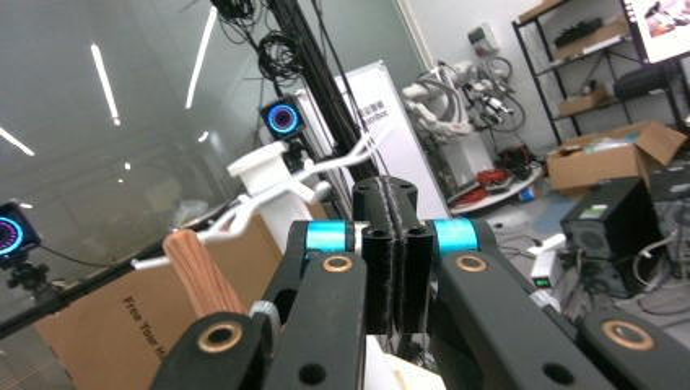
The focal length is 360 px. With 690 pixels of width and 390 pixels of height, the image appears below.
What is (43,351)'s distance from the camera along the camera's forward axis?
2.108m

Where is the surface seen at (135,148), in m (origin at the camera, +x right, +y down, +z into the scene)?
(-1.498, -0.325, 2.509)

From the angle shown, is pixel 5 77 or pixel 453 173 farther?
pixel 453 173

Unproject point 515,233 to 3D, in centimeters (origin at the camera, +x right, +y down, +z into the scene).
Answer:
(110.8, 25.6, 230.6)

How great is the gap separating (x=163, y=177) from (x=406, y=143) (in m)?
1.779

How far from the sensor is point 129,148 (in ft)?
8.169

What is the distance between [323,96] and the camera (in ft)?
4.585

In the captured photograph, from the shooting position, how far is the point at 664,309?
126.5 centimetres

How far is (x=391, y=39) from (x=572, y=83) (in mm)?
1681

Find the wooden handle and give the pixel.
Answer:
(196, 270)

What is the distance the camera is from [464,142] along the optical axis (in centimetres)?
287.5

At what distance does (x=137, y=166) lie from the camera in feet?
8.214

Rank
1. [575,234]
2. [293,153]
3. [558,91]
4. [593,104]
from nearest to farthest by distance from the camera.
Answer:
[293,153] < [575,234] < [593,104] < [558,91]

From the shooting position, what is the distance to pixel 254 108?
2.954 m

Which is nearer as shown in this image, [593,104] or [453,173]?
[593,104]

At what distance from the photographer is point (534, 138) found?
311.1cm

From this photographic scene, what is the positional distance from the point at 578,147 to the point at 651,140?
1.384ft

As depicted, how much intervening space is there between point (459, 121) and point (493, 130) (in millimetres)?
796

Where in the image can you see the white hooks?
(251, 202)
